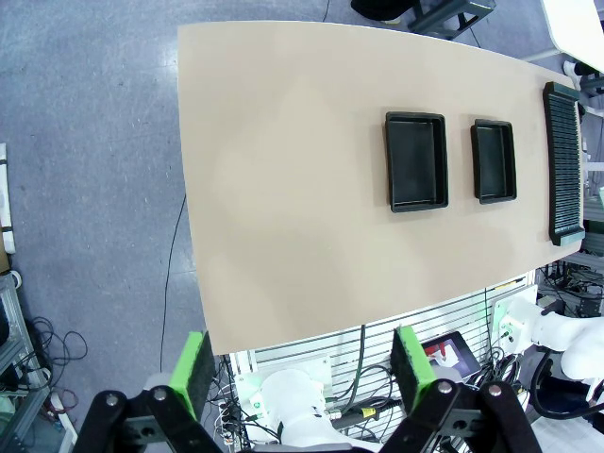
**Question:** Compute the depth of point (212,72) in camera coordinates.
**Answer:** 51.4 cm

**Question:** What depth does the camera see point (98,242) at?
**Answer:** 128.4 cm

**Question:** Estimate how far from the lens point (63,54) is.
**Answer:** 109.1 cm

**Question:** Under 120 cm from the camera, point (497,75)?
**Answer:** yes

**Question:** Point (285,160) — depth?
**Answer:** 57.3 cm

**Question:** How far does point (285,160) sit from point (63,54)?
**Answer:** 132.6 cm

